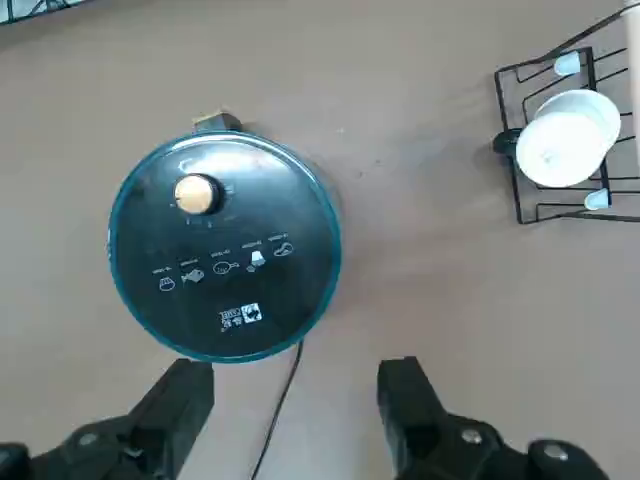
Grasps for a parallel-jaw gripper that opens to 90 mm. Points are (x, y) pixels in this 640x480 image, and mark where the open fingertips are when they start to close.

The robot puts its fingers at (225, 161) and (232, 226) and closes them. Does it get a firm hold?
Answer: No

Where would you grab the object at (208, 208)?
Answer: [[199, 162], [203, 227]]

